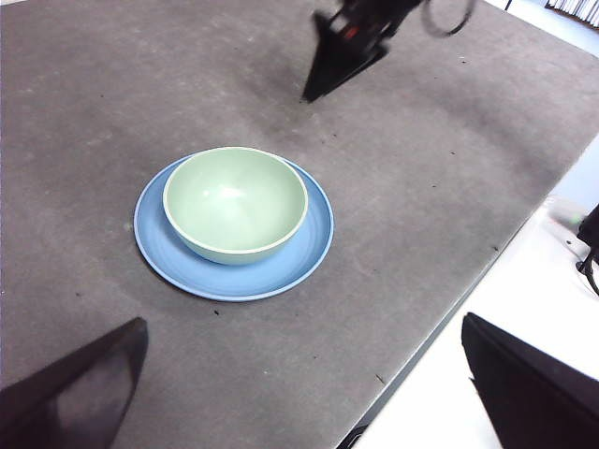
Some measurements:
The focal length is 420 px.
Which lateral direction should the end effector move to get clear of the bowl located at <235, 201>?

Right.

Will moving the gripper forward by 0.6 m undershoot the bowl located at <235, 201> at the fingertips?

No.

